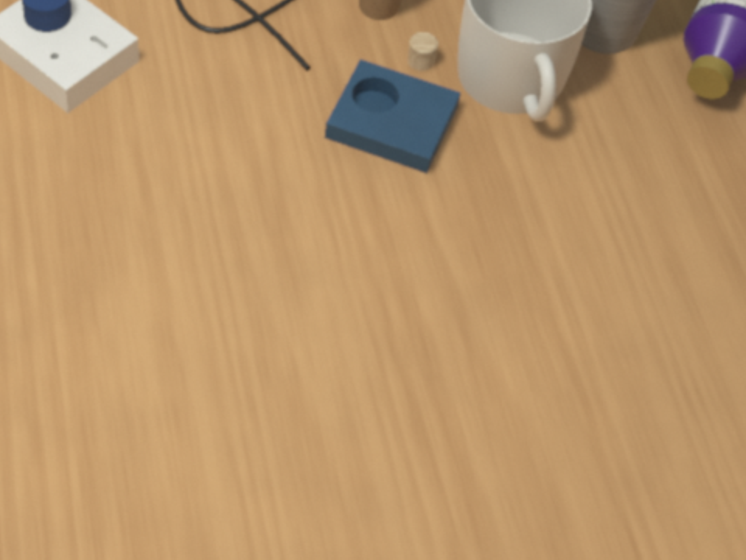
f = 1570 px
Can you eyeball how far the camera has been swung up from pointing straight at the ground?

35°

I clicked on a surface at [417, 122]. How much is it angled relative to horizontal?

0°

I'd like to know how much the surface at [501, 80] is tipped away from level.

87°

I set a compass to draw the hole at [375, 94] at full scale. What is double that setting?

3 cm

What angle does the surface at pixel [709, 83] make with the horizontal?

90°

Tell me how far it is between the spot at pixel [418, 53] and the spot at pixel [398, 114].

6 cm

